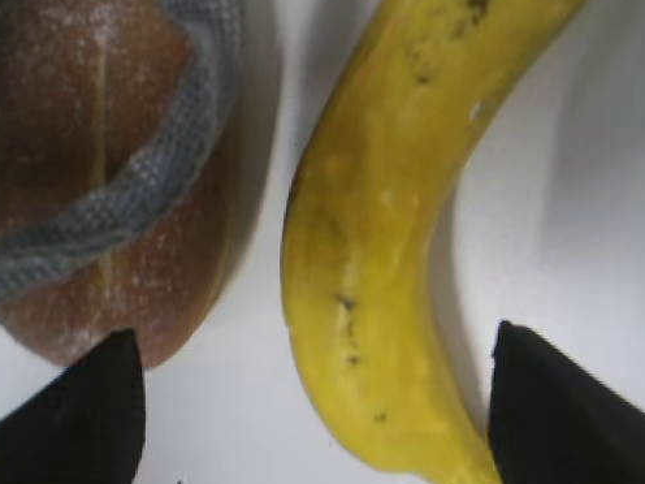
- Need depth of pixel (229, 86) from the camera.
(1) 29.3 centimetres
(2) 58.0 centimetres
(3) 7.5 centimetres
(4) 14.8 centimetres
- 4
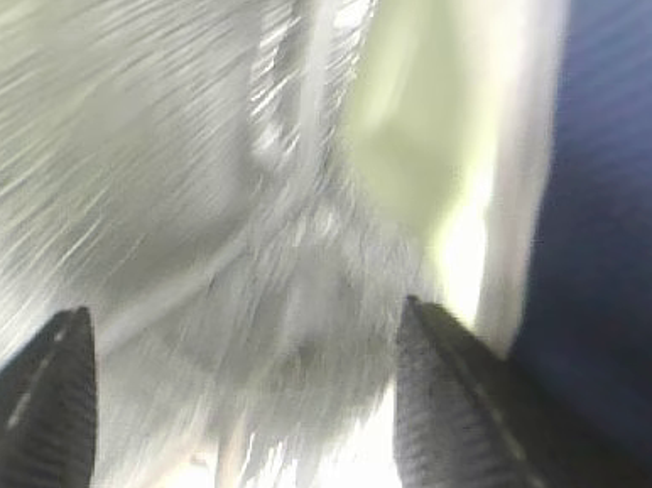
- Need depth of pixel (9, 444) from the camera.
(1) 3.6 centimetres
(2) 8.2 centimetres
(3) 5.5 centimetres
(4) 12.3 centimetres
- 2
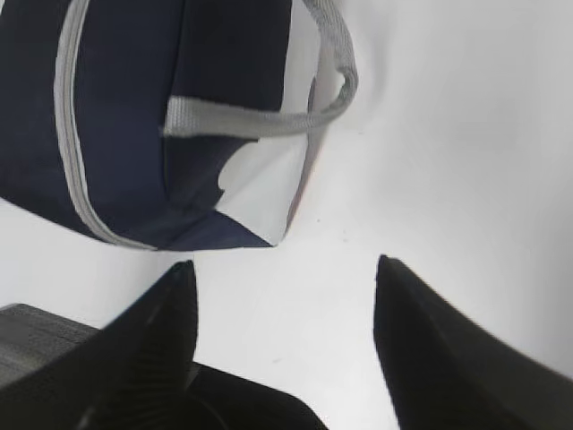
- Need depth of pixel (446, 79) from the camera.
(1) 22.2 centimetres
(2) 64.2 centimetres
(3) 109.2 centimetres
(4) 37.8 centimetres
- 4
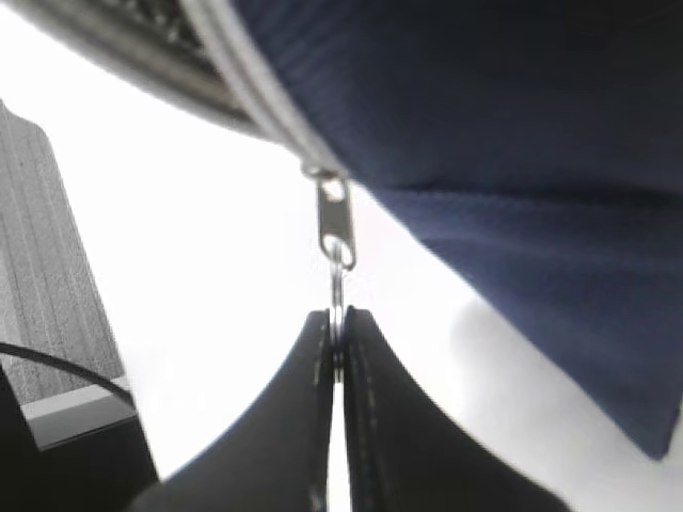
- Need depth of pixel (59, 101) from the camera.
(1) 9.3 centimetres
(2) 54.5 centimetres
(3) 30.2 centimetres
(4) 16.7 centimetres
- 3
